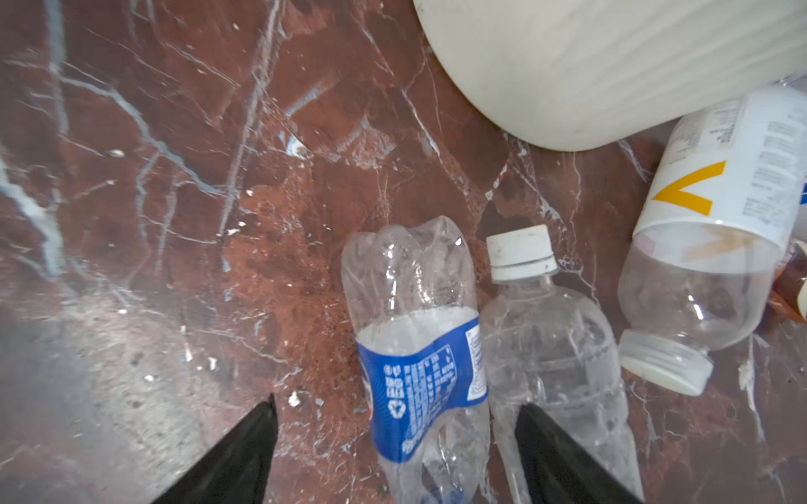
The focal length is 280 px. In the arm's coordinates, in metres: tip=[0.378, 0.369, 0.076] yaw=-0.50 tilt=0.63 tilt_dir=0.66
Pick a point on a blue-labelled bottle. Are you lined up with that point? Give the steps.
Blue-labelled bottle: at (419, 349)
Spot straight below the gripper: (375, 394)
Offset right in the image ≈ 0.015 m
Offset up in the image ≈ 0.018 m
Image right, in the arm's axes = (cos(yaw), sin(yaw)) = (cos(-0.50), sin(-0.50)) = (0.878, -0.479)
Image up, in the arm's axes = (-sin(yaw), cos(yaw)) = (0.479, 0.878)
Move = offset right × image right + offset up × image up = 0.015 × (0.878, -0.479) + 0.018 × (0.479, 0.878) = (0.022, 0.009) m
Target = tip + move = (0.378, 0.369) + (0.022, 0.009) = (0.400, 0.378) m
Distance to move = √(0.022² + 0.009²) = 0.024 m
Lined up (within 0.02 m)? 0.024 ≥ 0.02, so no
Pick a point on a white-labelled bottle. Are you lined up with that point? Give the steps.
White-labelled bottle: at (707, 244)
Spot straight below the gripper: (375, 394)
Offset right in the image ≈ 0.188 m
Offset up in the image ≈ 0.061 m
Image right, in the arm's axes = (cos(yaw), sin(yaw)) = (cos(-0.50), sin(-0.50)) = (0.878, -0.479)
Image up, in the arm's axes = (-sin(yaw), cos(yaw)) = (0.479, 0.878)
Move = offset right × image right + offset up × image up = 0.188 × (0.878, -0.479) + 0.061 × (0.479, 0.878) = (0.194, -0.036) m
Target = tip + move = (0.378, 0.369) + (0.194, -0.036) = (0.572, 0.333) m
Distance to move = √(0.194² + (-0.036)²) = 0.197 m
Lined up (within 0.02 m)? 0.197 ≥ 0.02, so no
